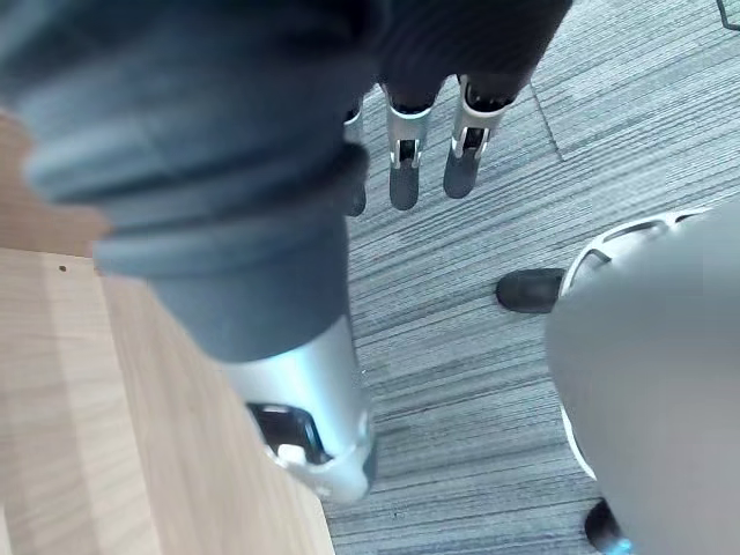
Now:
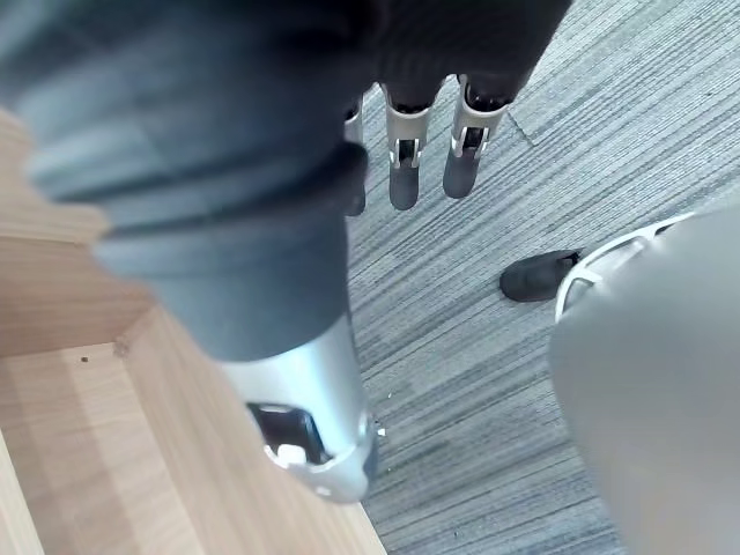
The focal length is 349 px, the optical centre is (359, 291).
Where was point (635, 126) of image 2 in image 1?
[664, 165]
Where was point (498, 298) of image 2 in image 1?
[491, 302]
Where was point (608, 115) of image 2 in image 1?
[641, 148]
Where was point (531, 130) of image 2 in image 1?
[564, 144]
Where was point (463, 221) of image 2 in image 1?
[475, 219]
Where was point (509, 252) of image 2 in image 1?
[512, 260]
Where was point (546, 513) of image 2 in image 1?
[485, 513]
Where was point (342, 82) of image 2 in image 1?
on the gripper
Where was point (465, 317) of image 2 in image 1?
[454, 313]
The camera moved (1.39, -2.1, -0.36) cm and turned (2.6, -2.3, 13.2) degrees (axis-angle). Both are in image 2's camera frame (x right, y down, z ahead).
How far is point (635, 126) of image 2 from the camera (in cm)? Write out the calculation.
In image 1: (664, 165)
Lens distortion: small
Corrected for the turn = (664, 165) rotated by (-2.6, 2.3, -13.2) degrees = (647, 110)
Disparity in y = 110 − 126 = -16 px
Pixels from centre = 110 − 291 = -181 px
Depth = (focal length × move down − pixels from centre × move ahead) / disparity = (349 × (-2.1) − (-181) × (-0.36)) / (-16) = (-732.9 − 65.16) / (-16) = -798.06 / (-16) = 49.9 cm
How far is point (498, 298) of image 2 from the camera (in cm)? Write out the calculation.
In image 1: (491, 302)
Lens distortion: small
Corrected for the turn = (491, 302) rotated by (-2.6, 2.3, -13.2) degrees = (508, 285)
Disparity in y = 285 − 298 = -13 px
Pixels from centre = 285 − 291 = -6 px
Depth = (focal length × move down − pixels from centre × move ahead) / disparity = (349 × (-2.1) − (-6) × (-0.36)) / (-13) = (-732.9 − 2.16) / (-13) = -735.06 / (-13) = 56.5 cm
